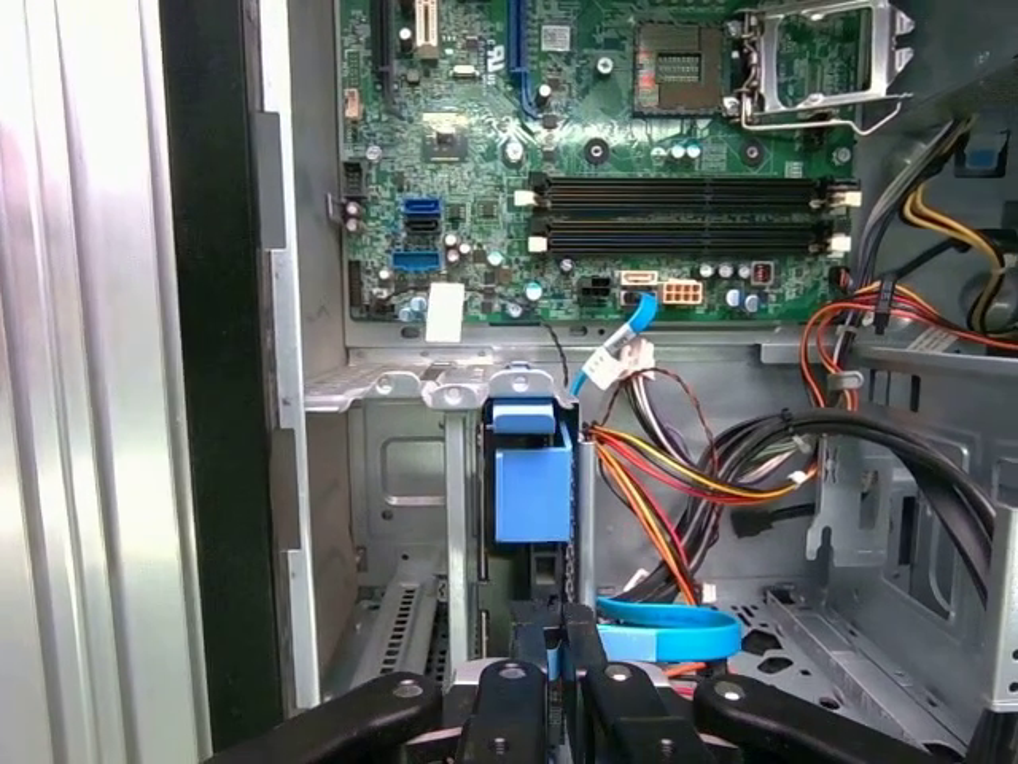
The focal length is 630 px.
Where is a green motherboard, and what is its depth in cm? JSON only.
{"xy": [546, 158], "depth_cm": 29.8}
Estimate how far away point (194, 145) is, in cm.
14.4
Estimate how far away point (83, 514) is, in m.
0.331
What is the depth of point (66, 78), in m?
0.303
